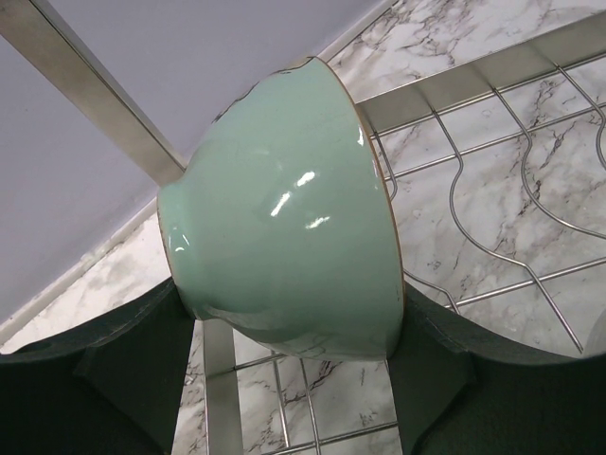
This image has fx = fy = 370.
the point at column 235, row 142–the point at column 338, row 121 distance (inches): 1.2
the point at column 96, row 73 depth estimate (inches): 6.1
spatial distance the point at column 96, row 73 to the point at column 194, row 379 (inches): 5.2
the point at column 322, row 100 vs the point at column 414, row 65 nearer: point at column 322, row 100
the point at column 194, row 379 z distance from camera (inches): 4.2
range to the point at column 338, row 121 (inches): 3.9
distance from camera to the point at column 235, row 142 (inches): 4.3
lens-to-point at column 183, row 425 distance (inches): 3.9
